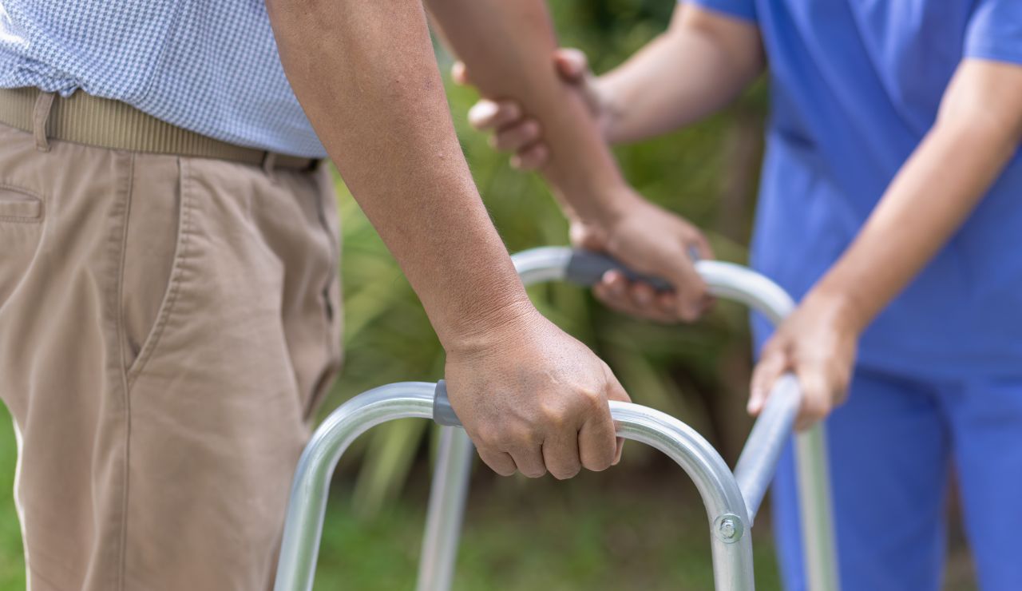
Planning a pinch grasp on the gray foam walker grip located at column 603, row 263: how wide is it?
0.03 metres.

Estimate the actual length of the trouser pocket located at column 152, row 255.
0.17 metres.

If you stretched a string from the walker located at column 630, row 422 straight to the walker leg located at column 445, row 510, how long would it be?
0.51 metres.

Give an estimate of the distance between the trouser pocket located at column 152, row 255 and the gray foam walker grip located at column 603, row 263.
0.57 metres.

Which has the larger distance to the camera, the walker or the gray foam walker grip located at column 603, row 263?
The gray foam walker grip.

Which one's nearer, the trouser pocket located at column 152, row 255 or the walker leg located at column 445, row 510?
The trouser pocket.

